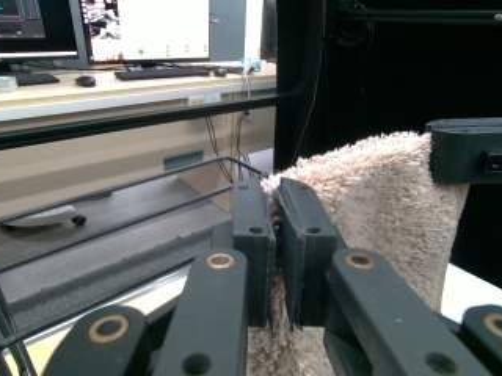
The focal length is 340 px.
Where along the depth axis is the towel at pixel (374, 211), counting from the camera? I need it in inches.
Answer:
roughly 6.2 inches
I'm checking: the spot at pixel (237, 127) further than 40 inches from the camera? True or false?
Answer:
true
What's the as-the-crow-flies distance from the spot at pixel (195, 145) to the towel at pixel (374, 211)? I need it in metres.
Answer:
roughly 1.509 metres
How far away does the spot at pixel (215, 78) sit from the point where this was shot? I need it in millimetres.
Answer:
roughly 1540 millimetres
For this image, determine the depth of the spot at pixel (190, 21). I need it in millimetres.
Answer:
roughly 1646 millimetres
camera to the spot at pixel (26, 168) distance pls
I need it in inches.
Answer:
roughly 46.9 inches
